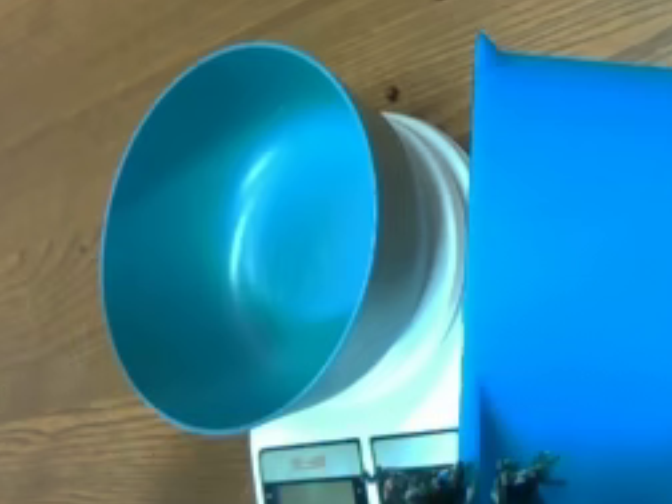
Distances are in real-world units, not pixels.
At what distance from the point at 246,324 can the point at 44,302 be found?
9.99 inches

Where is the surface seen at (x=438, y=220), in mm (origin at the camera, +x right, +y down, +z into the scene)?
(46, -14, 380)

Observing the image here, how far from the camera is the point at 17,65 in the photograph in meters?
0.720

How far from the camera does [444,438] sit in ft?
1.280

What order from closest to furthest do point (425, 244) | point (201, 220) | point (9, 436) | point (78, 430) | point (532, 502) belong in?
point (532, 502), point (425, 244), point (201, 220), point (78, 430), point (9, 436)

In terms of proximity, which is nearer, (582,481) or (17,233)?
(582,481)

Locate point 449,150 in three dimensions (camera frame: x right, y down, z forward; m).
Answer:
(0.055, -0.048, 0.407)

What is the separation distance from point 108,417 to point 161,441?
0.053 metres

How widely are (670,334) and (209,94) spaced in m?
0.345

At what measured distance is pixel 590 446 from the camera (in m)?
0.097

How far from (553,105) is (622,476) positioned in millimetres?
47

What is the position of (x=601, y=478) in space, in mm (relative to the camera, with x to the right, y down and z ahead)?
(31, 26, 97)

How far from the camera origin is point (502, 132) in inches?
4.20

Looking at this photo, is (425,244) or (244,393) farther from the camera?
(244,393)

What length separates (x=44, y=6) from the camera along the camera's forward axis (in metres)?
0.707

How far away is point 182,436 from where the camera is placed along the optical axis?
0.534 meters

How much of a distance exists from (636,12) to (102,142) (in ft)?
1.279

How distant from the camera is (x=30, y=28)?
0.714 meters

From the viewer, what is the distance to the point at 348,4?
49.5 centimetres

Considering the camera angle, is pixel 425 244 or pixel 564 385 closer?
pixel 564 385

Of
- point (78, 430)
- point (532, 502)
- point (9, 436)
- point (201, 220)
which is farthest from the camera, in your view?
point (9, 436)

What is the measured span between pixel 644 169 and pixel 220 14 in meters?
0.499

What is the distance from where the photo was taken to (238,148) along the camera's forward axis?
445 millimetres
